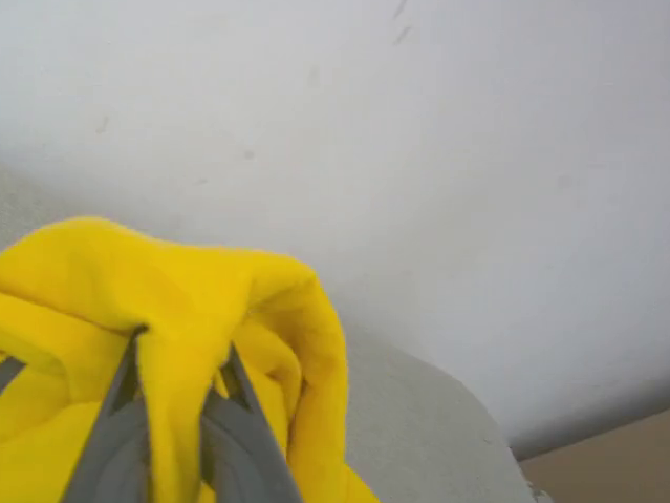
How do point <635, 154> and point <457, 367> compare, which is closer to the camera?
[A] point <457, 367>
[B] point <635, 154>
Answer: B
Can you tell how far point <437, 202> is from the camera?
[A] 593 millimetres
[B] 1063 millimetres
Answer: A
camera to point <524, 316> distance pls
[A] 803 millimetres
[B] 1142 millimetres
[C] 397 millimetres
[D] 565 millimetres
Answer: A
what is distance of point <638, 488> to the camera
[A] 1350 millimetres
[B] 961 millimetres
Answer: B
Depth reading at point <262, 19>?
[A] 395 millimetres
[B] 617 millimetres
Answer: A
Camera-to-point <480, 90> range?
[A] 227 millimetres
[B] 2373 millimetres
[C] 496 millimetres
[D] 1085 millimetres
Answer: C
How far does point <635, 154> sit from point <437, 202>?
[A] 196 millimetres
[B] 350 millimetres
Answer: A
